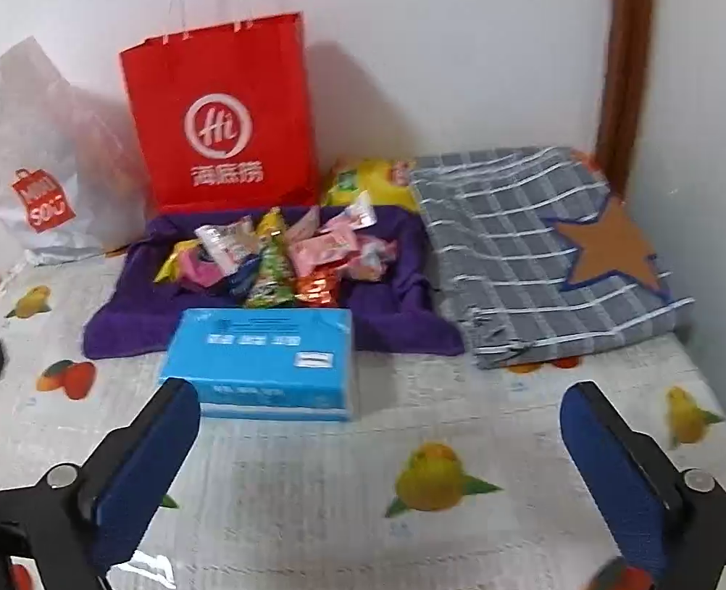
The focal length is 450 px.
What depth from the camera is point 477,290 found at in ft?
1.363

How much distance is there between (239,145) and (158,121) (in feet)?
0.369

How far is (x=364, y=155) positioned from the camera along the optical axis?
2.152 feet

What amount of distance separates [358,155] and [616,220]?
1.265 ft

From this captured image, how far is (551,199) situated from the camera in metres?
0.535

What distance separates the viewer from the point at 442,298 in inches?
18.78

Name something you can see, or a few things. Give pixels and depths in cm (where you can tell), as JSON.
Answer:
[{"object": "grey checked fabric bag", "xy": [539, 251], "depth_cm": 48.8}, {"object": "yellow chip bag", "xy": [365, 182]}, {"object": "purple cloth", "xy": [126, 316], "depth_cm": 41.4}, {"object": "blue tissue pack", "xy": [264, 363], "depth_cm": 34.1}, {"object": "red paper bag", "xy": [220, 120], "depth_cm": 49.1}]

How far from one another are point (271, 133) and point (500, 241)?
0.988 ft

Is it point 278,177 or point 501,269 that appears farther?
point 278,177

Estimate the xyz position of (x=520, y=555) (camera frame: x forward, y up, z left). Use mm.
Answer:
(262, -186, -107)

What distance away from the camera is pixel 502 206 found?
0.547 metres

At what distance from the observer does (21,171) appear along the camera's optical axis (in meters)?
0.449

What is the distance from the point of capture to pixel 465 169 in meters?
0.580

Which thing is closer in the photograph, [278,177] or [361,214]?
[361,214]

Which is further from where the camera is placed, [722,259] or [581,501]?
[722,259]

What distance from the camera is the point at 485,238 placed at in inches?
19.78

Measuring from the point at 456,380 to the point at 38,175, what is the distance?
56.5 centimetres

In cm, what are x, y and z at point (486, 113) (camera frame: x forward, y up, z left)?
(61.9, 27.4, -18.7)
